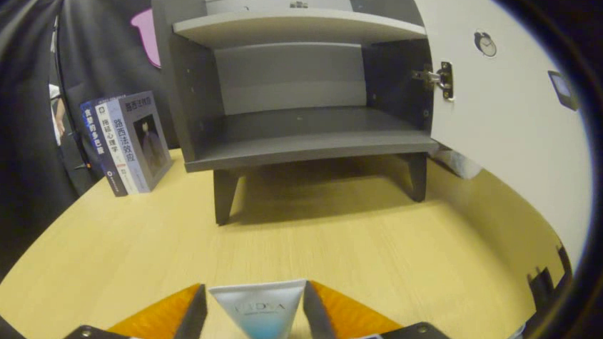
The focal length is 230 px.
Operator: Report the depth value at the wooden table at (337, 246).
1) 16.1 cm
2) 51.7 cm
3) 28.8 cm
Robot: 3)
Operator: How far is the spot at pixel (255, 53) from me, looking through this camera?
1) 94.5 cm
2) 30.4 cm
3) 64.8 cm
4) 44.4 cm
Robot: 4)
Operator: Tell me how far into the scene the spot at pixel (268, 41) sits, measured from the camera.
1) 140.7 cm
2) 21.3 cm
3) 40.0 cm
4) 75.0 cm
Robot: 3)
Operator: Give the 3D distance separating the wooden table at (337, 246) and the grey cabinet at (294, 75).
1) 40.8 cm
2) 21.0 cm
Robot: 1)
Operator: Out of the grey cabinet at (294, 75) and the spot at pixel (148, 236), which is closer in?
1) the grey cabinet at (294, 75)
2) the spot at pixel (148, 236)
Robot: 2)
